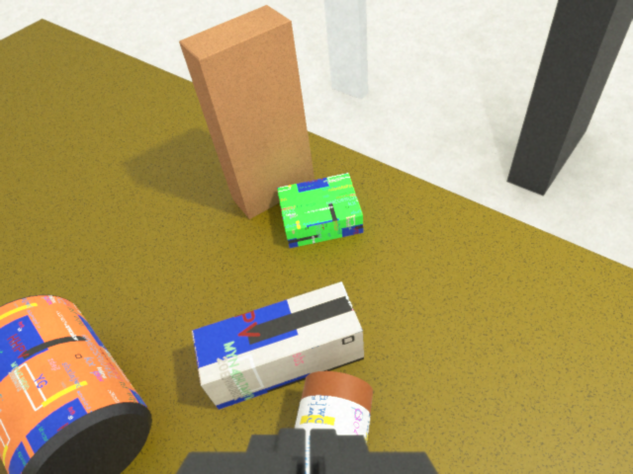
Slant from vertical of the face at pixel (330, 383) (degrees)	84 degrees
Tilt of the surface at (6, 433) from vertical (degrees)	54 degrees
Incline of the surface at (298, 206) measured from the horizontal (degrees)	0 degrees
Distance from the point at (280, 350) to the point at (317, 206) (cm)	14 cm
